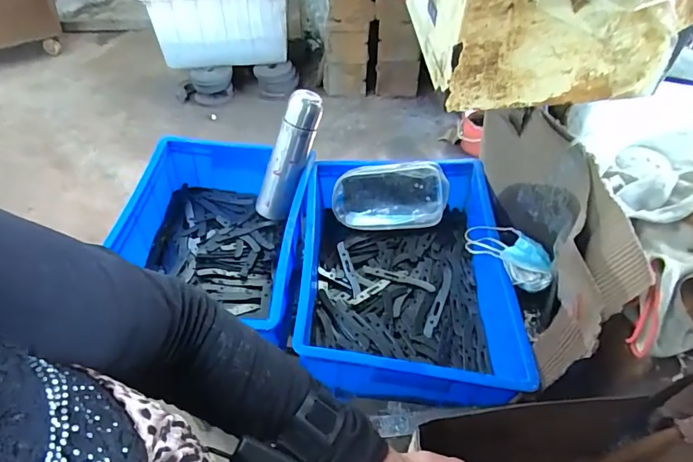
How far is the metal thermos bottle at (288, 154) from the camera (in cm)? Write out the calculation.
Edges: (311, 90), (268, 220)
True size ≈ 24.4 cm
Size in pixels = √((311 - 268)² + (220 - 90)²) = 137 px
Focal length ≈ 440 px
Depth = focal length · true size / size in pixels = 440 · 24.4 / 137 = 78.4 cm
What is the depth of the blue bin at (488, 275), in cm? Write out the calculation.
Edges: (290, 343), (531, 345)
True size ≈ 38.0 cm
Size in pixels = √((531 - 290)² + (345 - 343)²) = 241 px
Depth = focal length · true size / size in pixels = 440 · 38.0 / 241 = 69.4 cm
